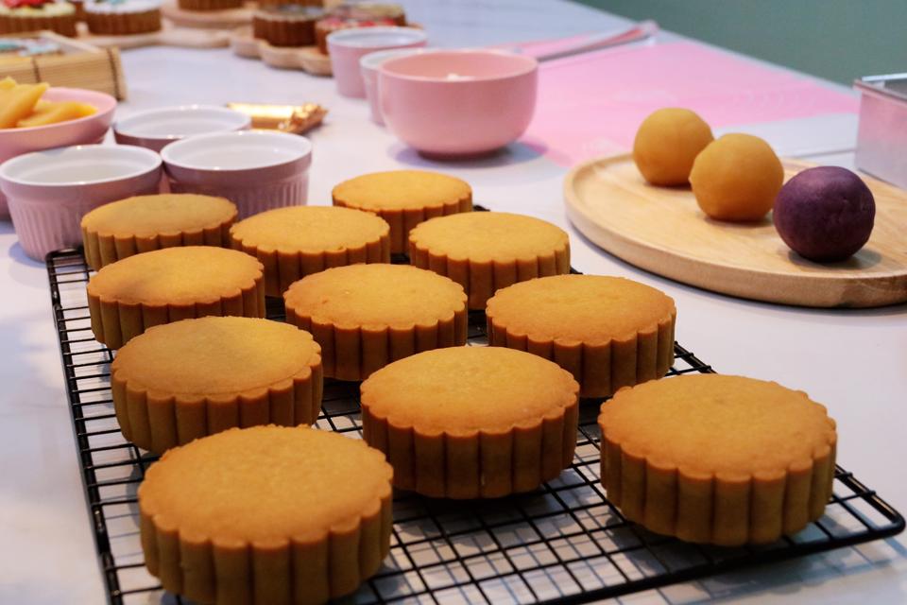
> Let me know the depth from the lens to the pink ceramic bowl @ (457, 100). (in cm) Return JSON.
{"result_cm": 109.3}
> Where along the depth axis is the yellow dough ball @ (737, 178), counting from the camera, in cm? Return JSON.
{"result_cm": 94.4}
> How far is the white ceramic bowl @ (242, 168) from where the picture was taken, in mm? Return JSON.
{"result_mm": 968}
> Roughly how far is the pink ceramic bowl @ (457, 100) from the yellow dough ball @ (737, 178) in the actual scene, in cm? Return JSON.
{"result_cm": 22.7}
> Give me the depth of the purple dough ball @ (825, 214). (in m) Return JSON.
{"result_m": 0.881}
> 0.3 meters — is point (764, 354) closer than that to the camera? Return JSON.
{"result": false}
